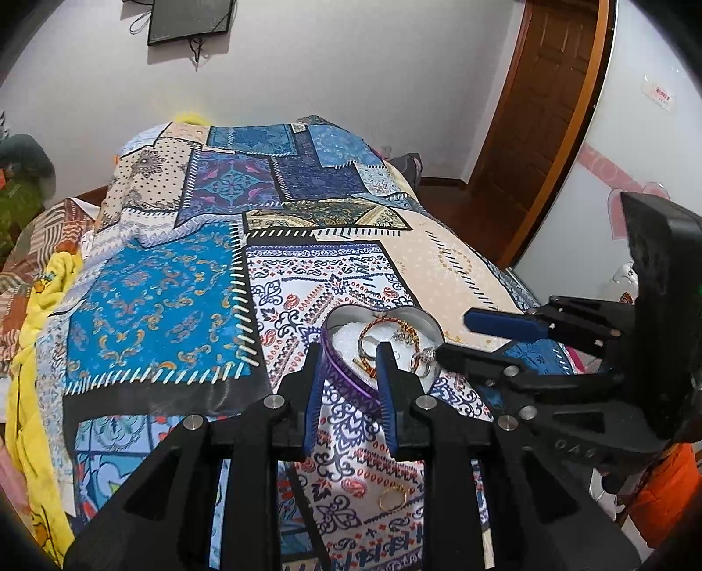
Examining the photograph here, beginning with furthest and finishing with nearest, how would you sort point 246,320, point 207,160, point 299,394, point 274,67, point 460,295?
point 274,67
point 207,160
point 460,295
point 246,320
point 299,394

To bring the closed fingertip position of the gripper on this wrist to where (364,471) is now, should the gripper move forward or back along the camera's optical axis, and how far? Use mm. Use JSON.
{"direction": "forward", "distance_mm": 20}

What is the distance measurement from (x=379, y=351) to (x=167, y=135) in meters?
0.725

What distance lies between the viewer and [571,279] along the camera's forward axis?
2.780 ft

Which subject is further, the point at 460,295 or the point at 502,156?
the point at 502,156

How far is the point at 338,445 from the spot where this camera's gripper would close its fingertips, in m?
0.083

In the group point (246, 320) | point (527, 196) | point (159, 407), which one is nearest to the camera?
point (159, 407)

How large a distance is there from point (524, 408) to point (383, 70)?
167.6 centimetres

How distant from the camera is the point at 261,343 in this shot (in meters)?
0.214

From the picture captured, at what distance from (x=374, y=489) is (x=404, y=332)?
0.423 ft

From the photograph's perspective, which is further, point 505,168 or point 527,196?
point 505,168

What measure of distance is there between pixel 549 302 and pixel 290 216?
0.313 metres

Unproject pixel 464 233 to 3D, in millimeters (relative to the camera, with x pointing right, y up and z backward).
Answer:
(729, 317, -1625)

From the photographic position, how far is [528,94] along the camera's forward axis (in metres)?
1.214

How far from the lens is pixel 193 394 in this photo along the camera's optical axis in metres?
0.162

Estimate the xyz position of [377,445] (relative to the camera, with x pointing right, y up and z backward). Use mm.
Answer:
(18, -114, -164)

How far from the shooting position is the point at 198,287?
24.3 centimetres

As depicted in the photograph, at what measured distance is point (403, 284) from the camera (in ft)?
0.992

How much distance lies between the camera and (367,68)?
114.8cm

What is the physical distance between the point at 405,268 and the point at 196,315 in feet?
0.783

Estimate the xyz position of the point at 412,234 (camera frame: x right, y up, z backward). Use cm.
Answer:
(9.0, 7.1, -38.7)

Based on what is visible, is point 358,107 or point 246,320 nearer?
point 246,320

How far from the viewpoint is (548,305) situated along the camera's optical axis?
0.489ft

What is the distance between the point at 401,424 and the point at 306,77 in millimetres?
1514

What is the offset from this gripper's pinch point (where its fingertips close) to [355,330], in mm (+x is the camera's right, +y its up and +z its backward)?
(3, -3, -82)

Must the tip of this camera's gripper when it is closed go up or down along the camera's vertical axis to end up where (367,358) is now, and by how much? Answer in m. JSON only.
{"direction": "down", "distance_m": 0.021}

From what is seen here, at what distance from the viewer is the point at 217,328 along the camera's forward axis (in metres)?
0.210
